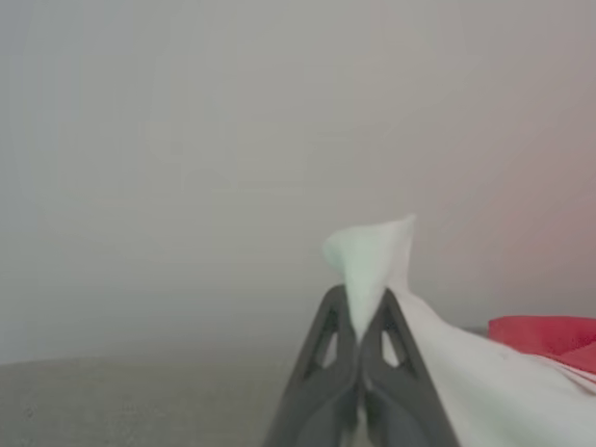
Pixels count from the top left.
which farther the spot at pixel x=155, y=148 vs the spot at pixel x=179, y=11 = spot at pixel x=155, y=148
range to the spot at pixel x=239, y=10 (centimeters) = 25.3
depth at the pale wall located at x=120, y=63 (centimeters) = 28.4
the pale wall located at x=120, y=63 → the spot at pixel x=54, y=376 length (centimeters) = 18.2
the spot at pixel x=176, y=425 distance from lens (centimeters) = 28.0
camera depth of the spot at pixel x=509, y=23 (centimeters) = 23.5
